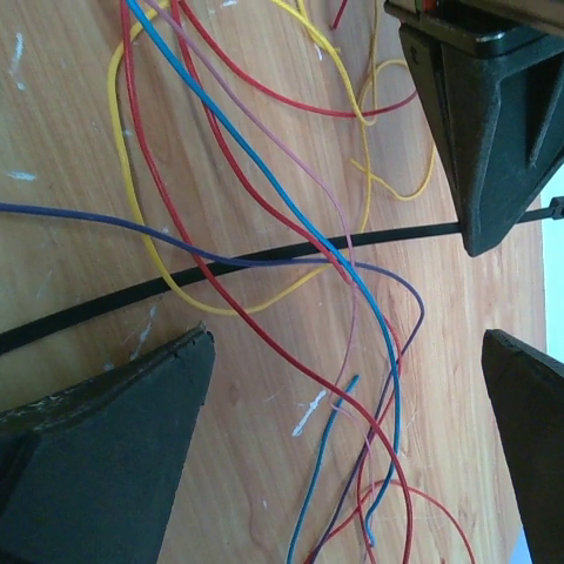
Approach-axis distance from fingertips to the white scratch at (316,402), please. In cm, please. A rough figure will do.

About 1 cm, forward only.

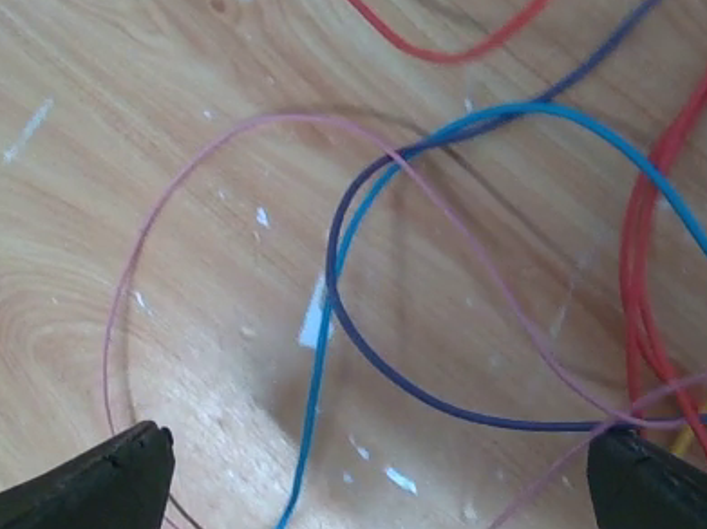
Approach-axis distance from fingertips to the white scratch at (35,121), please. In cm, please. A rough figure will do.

About 8 cm, forward only.

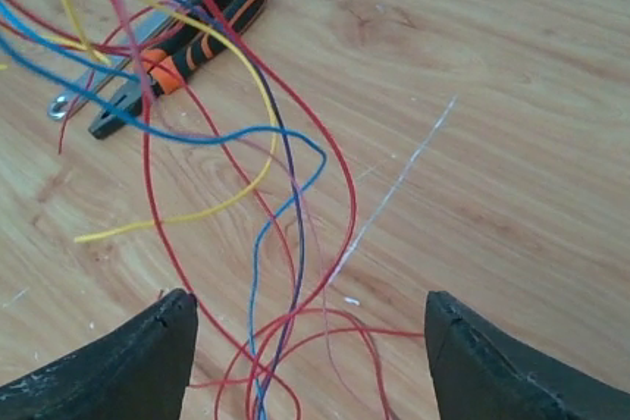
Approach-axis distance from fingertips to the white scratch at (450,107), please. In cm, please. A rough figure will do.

About 24 cm, forward only.

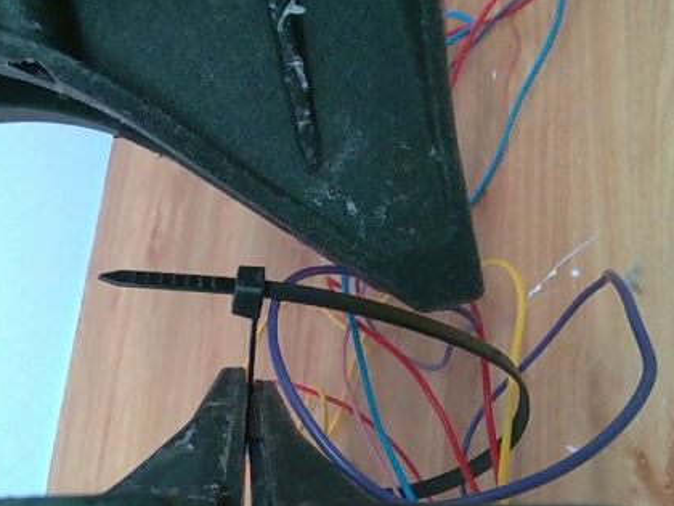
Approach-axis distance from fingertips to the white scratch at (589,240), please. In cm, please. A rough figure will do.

About 6 cm, forward only.

